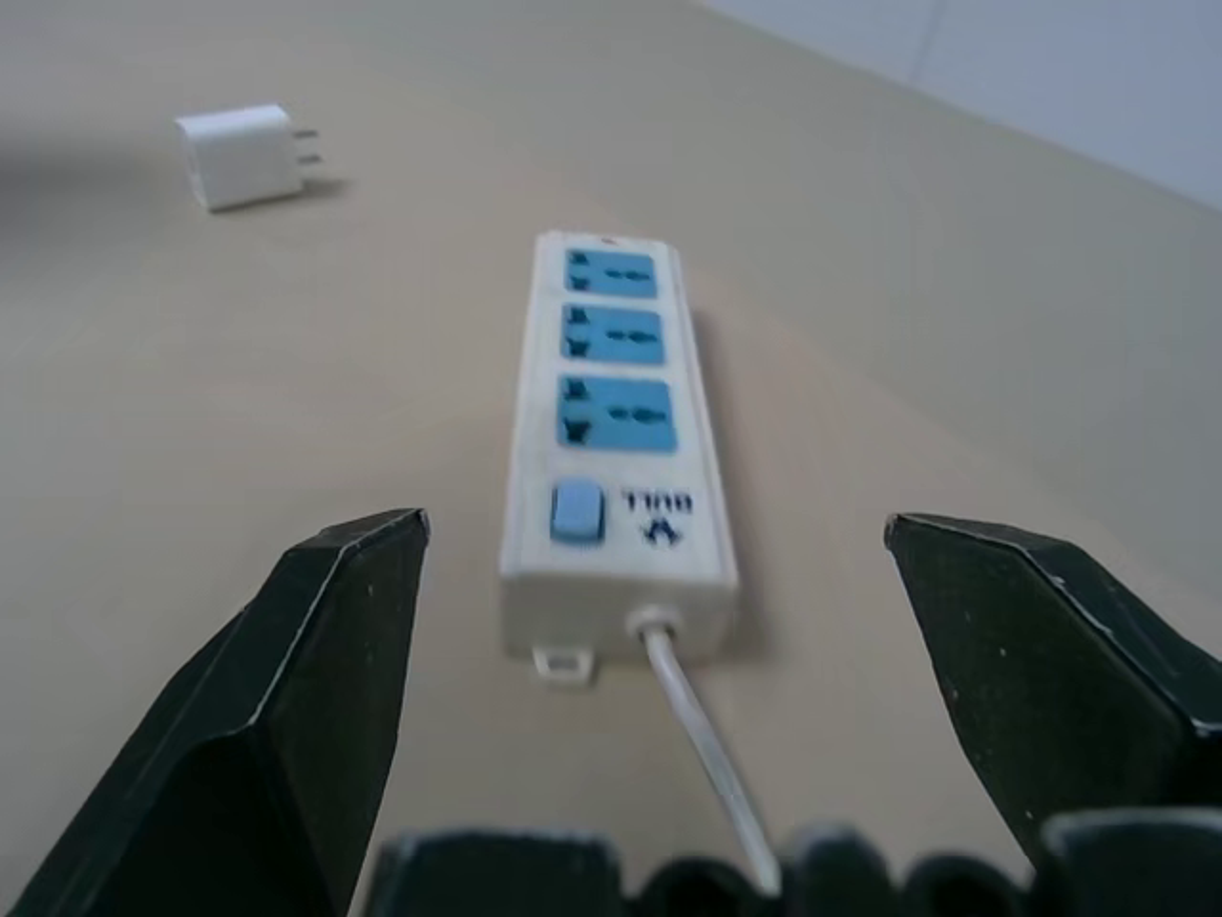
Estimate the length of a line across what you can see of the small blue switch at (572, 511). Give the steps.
Real span ~ 1.2 cm
Edges: (550, 511), (604, 511)
Span in pixels = 604 - 550 = 54 px
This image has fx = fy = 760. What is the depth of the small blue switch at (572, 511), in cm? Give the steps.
Depth = focal length * real span / span in pixels = 760 * 1.2 / 54 = 16.9 cm
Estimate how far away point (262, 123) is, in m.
0.332
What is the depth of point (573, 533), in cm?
17.0
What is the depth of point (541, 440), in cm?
19.4
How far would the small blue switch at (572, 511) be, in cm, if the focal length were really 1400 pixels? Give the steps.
Depth = focal length * real span / span in pixels = 1400 * 1.2 / 54 = 31.1 cm
